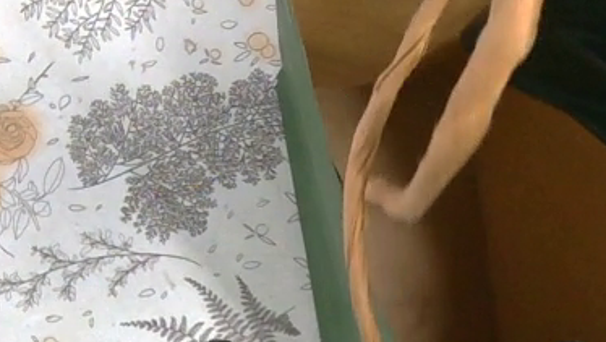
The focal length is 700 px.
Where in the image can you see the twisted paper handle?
(486, 65)

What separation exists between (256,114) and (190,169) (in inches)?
1.90

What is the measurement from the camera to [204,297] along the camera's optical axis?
15.89 inches

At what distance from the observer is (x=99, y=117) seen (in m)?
0.404

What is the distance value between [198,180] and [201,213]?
0.018 metres

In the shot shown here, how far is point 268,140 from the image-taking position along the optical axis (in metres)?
0.408

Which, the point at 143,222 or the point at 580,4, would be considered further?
the point at 143,222

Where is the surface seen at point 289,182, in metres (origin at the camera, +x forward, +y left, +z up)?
(0.407, 0.006, -0.007)

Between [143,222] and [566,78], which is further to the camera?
[143,222]

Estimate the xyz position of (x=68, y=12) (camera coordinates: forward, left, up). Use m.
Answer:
(0.406, 0.122, 0.083)

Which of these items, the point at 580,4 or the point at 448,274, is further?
the point at 448,274

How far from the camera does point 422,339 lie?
0.395 metres

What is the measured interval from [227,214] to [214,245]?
1.9 centimetres

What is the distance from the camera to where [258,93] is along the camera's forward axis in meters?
0.408

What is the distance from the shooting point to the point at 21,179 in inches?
15.83

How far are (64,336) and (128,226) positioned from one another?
7.1 cm

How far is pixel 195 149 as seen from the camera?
406mm

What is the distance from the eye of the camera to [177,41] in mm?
407
